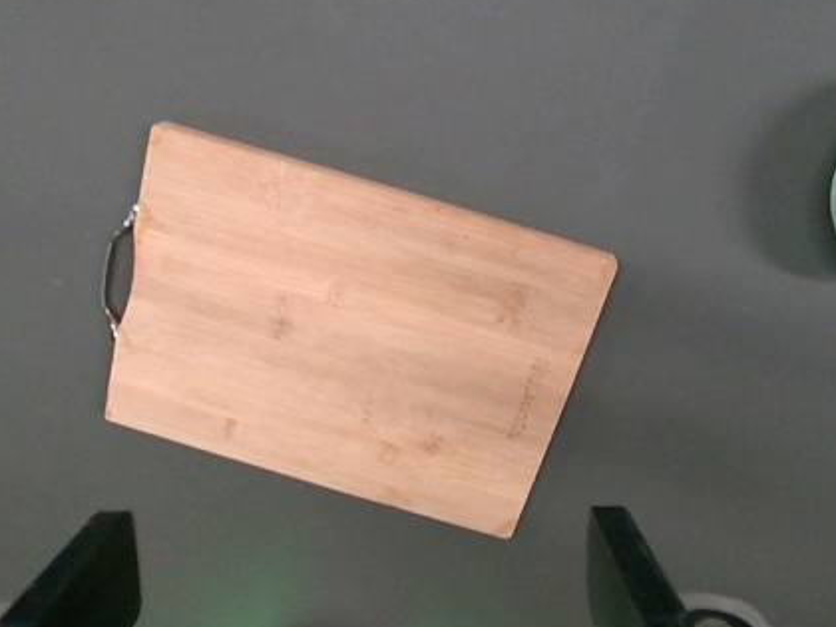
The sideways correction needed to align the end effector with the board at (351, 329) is 4 centimetres to the left.
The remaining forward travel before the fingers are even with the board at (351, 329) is 39 centimetres.
